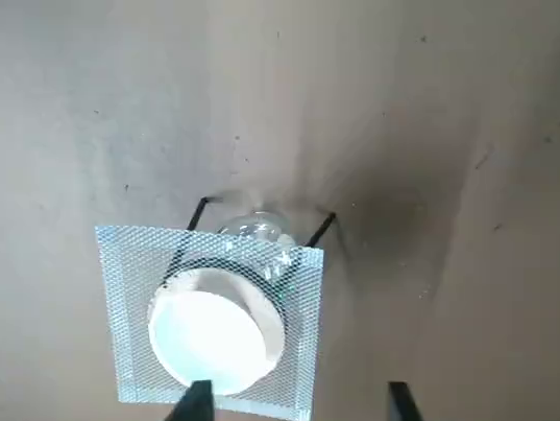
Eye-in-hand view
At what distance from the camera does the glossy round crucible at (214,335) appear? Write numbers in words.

twenty-three centimetres

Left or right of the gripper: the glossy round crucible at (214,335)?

left

